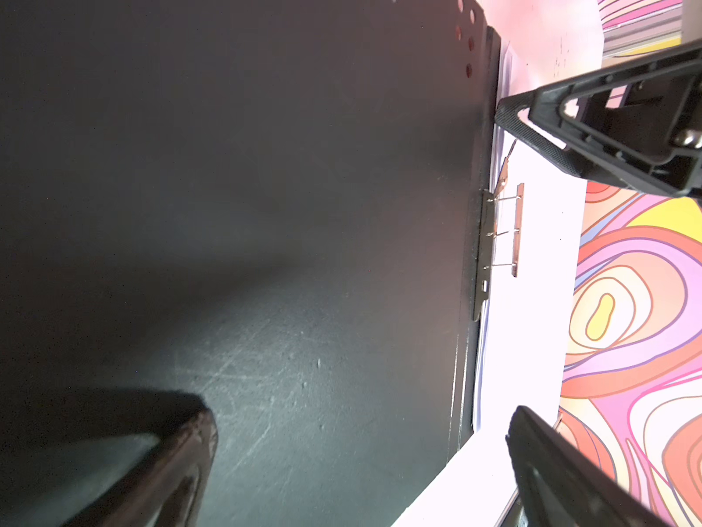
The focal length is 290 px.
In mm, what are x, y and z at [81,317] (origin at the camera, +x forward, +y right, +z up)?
(76, -67, -12)

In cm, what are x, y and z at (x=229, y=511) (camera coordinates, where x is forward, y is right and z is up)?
(11.0, -4.4, -8.4)

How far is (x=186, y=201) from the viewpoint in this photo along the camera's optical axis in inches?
3.48

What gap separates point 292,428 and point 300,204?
87mm

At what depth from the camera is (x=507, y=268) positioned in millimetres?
289

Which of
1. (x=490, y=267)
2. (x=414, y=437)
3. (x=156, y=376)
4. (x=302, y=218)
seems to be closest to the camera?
(x=156, y=376)

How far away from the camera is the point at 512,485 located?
38.2 centimetres

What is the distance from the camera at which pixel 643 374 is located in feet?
1.784

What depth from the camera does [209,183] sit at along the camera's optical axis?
9.2cm

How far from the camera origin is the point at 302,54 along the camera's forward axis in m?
0.108

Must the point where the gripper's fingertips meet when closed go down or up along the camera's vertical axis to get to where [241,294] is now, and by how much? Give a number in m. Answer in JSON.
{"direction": "up", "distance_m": 0.039}

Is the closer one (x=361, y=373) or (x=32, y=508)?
(x=32, y=508)

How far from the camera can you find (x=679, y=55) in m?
0.134

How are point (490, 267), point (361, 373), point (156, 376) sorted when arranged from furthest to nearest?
point (490, 267) > point (361, 373) > point (156, 376)

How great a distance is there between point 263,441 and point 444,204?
15.6 cm

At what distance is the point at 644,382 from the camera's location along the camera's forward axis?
54.2cm

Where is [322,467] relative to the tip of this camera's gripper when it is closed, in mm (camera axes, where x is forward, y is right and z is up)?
(45, -15, -40)

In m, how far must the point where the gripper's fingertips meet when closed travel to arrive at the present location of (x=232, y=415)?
0.045

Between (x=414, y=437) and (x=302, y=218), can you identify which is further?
(x=414, y=437)

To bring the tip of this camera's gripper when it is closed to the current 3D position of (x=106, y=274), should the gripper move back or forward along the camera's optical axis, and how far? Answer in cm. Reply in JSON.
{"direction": "back", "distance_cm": 1.7}

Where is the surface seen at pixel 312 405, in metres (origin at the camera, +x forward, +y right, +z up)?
(0.132, -0.017, -0.058)

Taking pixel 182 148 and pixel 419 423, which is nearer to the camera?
pixel 182 148

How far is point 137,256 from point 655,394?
0.802 meters

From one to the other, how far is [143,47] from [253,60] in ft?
0.101

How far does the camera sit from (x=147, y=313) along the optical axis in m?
0.085

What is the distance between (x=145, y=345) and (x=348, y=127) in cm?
10.4

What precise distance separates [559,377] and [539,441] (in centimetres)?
61.1
